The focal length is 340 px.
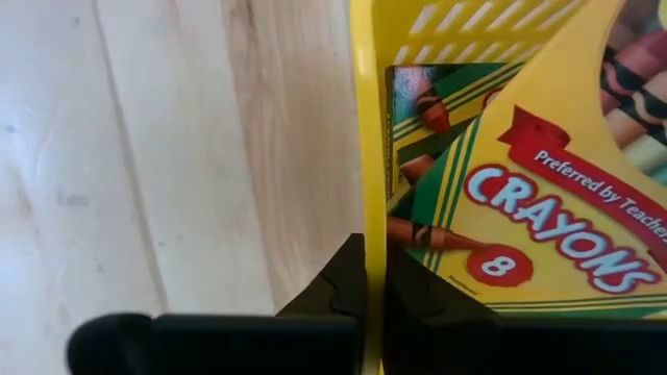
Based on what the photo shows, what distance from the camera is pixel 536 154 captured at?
0.105 meters

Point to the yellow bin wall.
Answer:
(367, 124)

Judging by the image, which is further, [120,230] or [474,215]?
[120,230]

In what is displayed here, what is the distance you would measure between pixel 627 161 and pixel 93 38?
185mm

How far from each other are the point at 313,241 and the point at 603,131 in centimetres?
10.5

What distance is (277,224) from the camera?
0.444 feet

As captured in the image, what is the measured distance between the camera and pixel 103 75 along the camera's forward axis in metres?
0.124

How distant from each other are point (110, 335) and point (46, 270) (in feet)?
0.465

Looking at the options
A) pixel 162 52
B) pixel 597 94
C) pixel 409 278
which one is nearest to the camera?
pixel 409 278

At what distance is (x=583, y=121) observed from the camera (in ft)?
0.338

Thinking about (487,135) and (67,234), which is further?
(67,234)

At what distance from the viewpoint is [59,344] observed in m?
0.144

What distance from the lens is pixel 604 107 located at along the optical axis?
10.2 cm

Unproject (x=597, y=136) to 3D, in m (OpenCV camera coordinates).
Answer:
(0.081, -0.016, 0.103)

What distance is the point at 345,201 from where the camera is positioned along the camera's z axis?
0.134 meters

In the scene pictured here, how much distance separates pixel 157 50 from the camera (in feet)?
0.404

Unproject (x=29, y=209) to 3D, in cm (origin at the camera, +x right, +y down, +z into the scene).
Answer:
(-12.1, 0.8, 13.3)

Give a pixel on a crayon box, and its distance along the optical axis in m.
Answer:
(521, 208), 0.109 m

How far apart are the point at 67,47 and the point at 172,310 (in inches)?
4.30
